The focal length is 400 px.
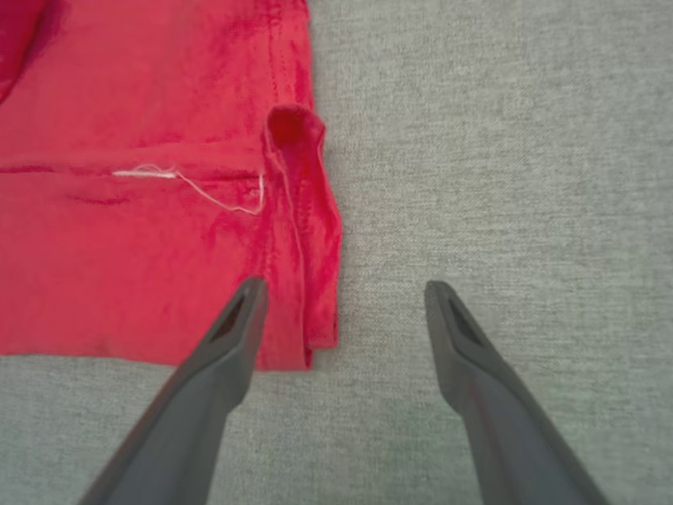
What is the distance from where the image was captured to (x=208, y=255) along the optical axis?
5.50 inches

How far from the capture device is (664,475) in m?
0.101

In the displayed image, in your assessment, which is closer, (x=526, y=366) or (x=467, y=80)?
(x=526, y=366)

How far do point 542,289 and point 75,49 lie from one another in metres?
0.230

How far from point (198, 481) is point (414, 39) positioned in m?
0.151

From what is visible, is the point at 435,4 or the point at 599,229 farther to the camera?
the point at 435,4

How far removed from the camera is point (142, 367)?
145mm

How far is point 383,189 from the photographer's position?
0.441 feet

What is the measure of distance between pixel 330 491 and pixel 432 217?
92mm

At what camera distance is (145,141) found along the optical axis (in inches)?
6.29

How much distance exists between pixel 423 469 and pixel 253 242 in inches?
3.48

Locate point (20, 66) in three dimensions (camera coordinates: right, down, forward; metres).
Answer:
(-0.162, -0.096, 0.195)

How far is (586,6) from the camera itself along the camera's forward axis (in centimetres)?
13.3

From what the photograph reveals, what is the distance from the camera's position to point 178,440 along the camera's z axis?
0.206 feet

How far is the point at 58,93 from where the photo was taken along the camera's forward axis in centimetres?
18.2

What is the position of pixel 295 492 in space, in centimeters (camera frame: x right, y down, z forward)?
(-1.3, 7.7, 12.5)

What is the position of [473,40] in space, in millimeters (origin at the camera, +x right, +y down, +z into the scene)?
(49, -75, 139)

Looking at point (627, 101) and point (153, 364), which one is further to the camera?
point (153, 364)

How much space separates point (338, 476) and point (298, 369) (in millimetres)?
35

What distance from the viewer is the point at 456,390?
0.083 metres

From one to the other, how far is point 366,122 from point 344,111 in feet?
0.033
